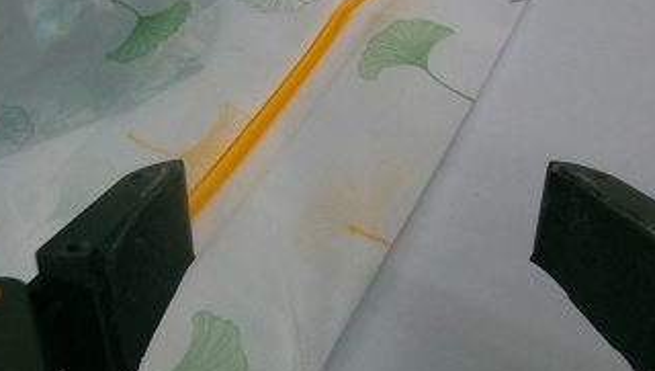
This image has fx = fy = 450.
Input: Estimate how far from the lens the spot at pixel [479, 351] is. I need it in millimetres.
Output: About 135 mm from the camera.
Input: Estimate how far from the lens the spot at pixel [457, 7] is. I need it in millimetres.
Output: About 232 mm from the camera.
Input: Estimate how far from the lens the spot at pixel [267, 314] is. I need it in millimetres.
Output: About 154 mm from the camera.
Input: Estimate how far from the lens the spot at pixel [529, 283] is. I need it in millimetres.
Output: About 145 mm from the camera.
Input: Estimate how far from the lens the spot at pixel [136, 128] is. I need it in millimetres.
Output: About 222 mm from the camera.
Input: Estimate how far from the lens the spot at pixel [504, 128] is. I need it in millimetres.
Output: About 183 mm from the camera.
